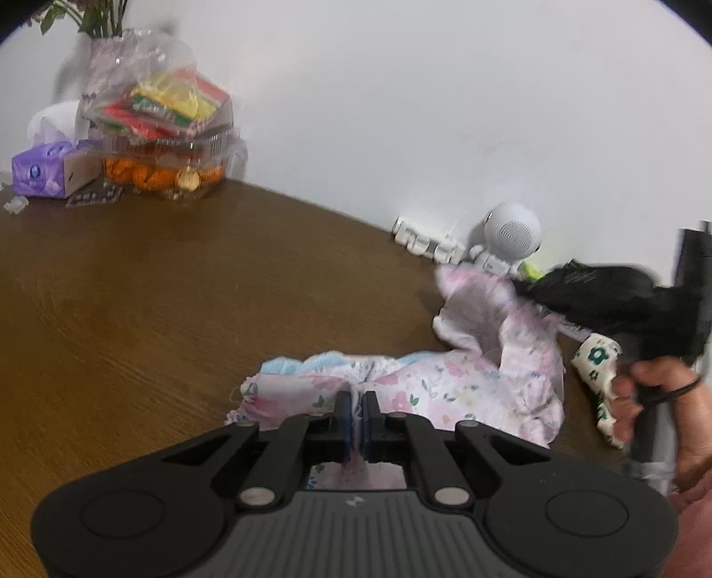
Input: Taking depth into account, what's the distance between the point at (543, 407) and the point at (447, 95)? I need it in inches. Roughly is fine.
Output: 16 inches.
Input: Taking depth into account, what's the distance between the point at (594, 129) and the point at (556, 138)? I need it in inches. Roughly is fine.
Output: 3 inches.
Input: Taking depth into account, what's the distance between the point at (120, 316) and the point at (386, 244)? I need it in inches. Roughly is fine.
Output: 14 inches.
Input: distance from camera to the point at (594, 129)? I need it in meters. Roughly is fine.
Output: 0.33 meters.
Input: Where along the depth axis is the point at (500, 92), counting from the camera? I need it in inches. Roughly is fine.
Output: 13 inches.
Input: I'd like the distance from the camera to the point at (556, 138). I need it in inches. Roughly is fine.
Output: 14 inches.
